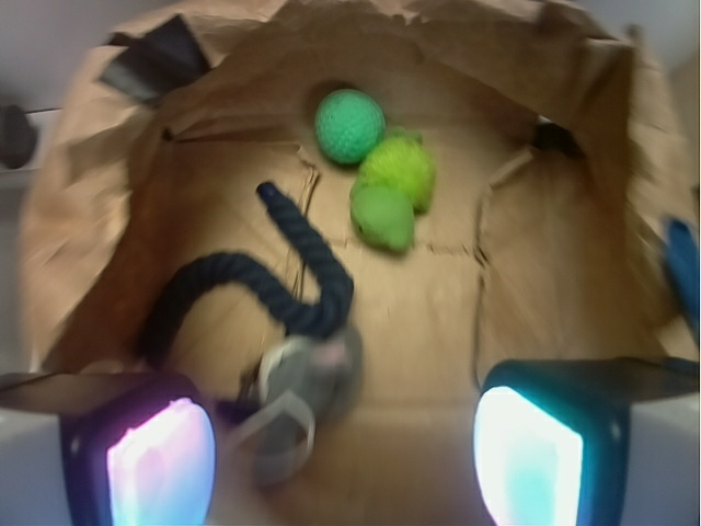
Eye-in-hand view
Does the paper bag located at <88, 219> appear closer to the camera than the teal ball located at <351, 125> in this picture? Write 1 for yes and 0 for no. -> 1
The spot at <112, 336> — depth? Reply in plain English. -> The spot at <112, 336> is at a depth of 190 mm.
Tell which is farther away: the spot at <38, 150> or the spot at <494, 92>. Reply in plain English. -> Of the pair the spot at <38, 150> and the spot at <494, 92>, the one farther out is the spot at <38, 150>.
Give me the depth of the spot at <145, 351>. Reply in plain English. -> In this image, the depth of the spot at <145, 351> is roughly 205 mm.
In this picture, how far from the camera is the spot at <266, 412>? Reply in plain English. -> From the look of it, the spot at <266, 412> is 191 mm from the camera.
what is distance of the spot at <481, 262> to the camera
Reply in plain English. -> From the viewpoint of this photo, the spot at <481, 262> is 215 mm away.
